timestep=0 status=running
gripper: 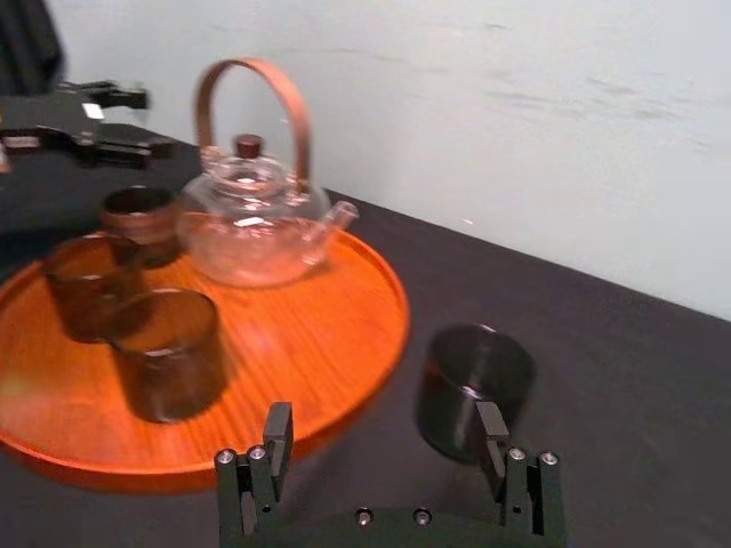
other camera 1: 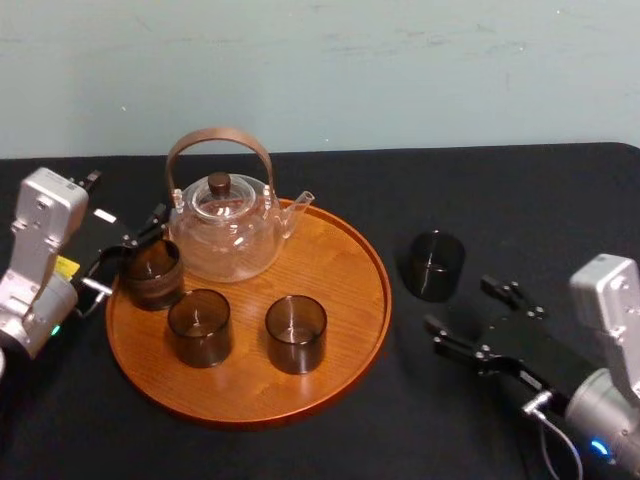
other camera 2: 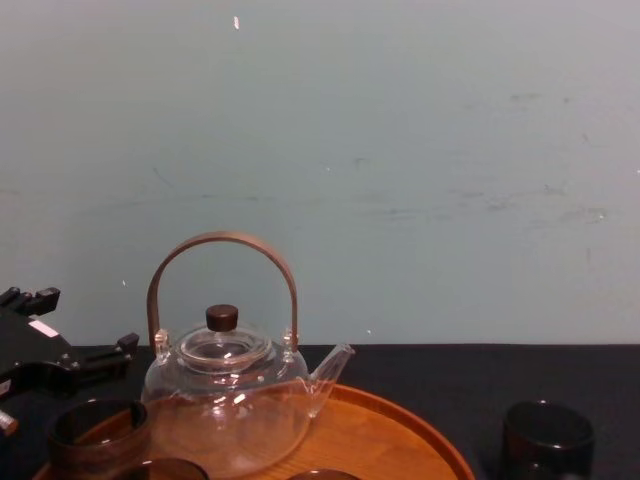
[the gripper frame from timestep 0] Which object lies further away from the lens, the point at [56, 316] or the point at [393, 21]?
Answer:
The point at [393, 21]
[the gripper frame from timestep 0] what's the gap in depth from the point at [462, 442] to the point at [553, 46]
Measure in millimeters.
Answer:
161 millimetres
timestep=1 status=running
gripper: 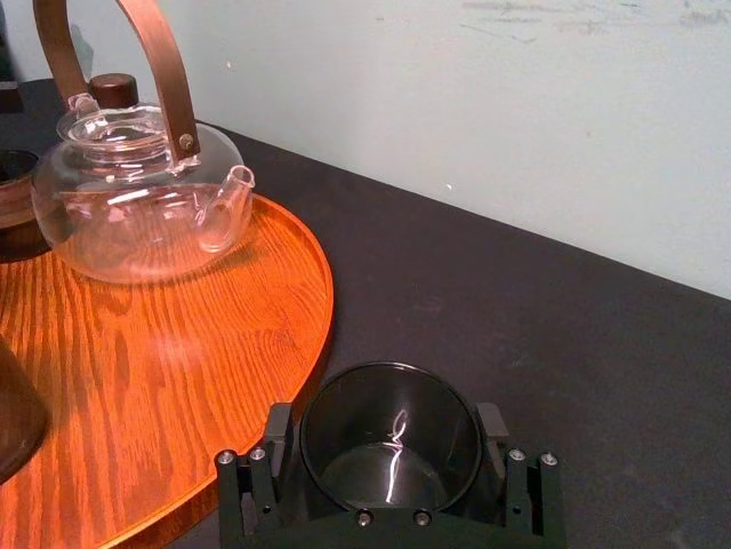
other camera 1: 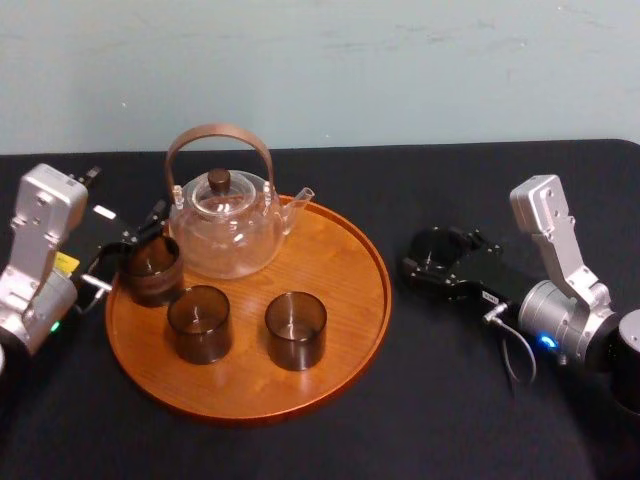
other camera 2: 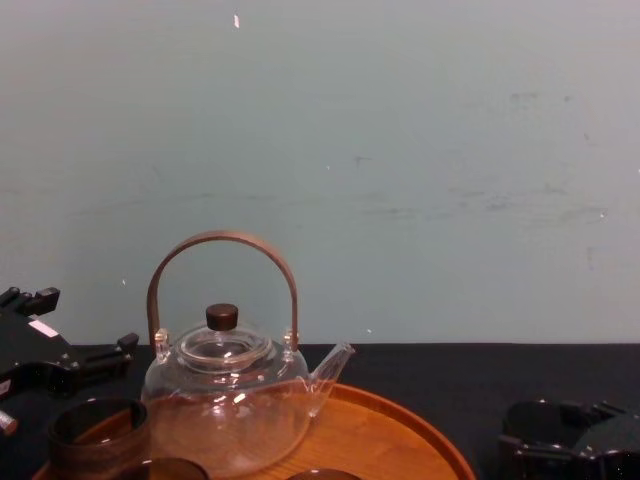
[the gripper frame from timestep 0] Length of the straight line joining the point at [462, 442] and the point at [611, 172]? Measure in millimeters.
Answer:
330 millimetres
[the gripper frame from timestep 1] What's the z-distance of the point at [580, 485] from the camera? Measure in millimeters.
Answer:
211 millimetres
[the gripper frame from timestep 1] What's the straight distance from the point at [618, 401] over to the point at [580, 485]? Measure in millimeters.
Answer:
64 millimetres
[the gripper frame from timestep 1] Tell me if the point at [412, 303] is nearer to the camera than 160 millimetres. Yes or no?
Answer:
No
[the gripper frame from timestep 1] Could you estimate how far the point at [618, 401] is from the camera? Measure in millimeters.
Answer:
251 millimetres
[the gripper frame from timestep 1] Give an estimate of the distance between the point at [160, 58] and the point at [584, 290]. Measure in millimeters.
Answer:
313 millimetres
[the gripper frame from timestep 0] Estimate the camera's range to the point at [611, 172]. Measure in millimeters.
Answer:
447 millimetres
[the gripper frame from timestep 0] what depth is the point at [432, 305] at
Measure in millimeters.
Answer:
417 millimetres
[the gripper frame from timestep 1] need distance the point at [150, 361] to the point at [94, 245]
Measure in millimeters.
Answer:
90 millimetres
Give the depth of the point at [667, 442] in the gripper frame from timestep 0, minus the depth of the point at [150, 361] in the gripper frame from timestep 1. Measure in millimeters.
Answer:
41 millimetres
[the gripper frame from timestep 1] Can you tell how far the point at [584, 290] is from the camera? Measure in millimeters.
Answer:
329 millimetres
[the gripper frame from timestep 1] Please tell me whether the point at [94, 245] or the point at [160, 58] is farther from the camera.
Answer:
The point at [94, 245]
